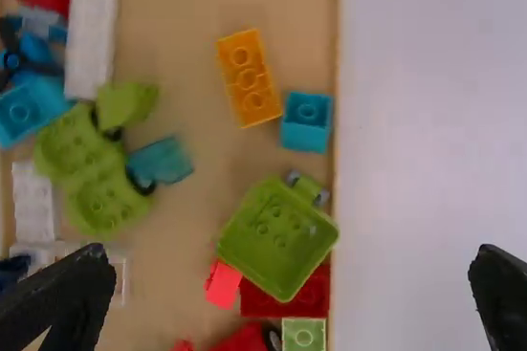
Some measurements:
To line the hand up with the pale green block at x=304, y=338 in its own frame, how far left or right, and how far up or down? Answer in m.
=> Right 0.012 m and down 0.193 m.
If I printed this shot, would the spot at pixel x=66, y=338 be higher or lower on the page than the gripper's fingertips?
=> Lower.
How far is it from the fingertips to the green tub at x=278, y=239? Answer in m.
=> Approx. 0.168 m.
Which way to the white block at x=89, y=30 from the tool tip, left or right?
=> Left.
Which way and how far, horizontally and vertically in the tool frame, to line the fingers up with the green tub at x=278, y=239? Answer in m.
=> Left 0.007 m and down 0.109 m.
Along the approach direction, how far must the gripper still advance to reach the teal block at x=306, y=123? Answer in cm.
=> Approx. 16.9 cm.
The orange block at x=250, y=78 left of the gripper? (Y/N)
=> Y.
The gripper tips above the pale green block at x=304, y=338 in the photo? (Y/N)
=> Y.
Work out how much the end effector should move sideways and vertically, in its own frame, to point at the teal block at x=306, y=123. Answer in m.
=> Right 0.013 m and down 0.040 m.
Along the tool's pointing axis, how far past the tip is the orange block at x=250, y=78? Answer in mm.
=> Approx. 186 mm.
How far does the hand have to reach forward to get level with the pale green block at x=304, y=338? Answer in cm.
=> Approx. 11.3 cm.
